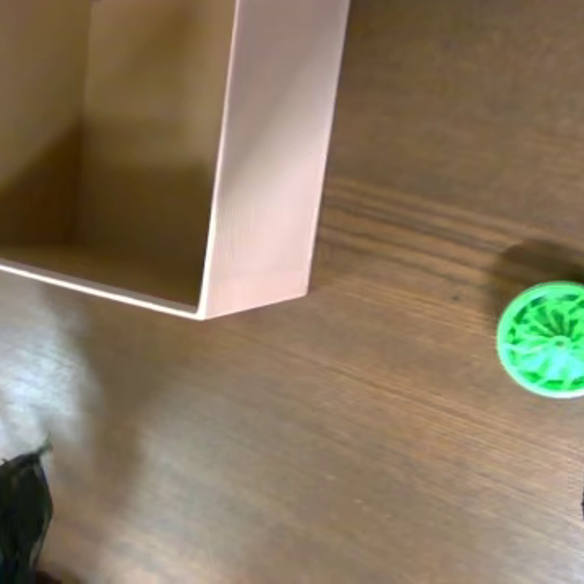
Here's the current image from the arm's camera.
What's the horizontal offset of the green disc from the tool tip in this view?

4.4 in right

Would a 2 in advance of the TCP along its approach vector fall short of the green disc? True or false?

true

